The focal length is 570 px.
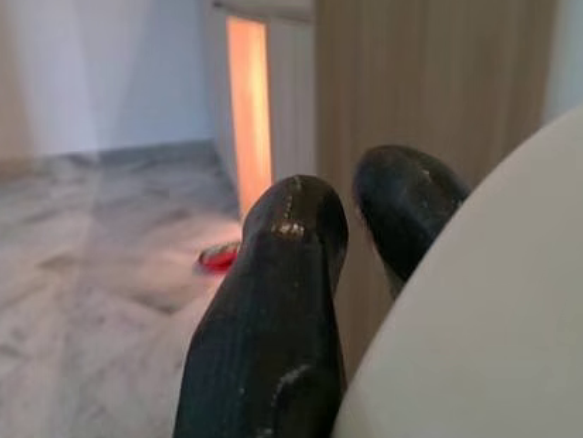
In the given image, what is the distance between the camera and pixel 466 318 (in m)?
0.087

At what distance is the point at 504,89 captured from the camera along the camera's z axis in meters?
0.979

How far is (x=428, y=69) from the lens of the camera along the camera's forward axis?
938 millimetres

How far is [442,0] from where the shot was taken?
899 mm

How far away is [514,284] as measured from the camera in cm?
8.4

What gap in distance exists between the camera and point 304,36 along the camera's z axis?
94.4cm

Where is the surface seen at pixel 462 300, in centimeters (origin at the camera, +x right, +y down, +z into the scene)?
(2.7, 1.3, 9.0)

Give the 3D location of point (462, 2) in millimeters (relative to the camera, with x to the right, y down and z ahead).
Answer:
(276, -351, 906)

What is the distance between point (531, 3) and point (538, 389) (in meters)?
1.007

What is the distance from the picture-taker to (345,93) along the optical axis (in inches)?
36.51

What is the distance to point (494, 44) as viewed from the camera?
94.3cm

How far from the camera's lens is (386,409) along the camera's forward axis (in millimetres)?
85

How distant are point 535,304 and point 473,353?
0.011m

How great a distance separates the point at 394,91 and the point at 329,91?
0.111 m

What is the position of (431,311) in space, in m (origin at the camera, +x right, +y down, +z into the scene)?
(0.023, 0.015, 0.094)
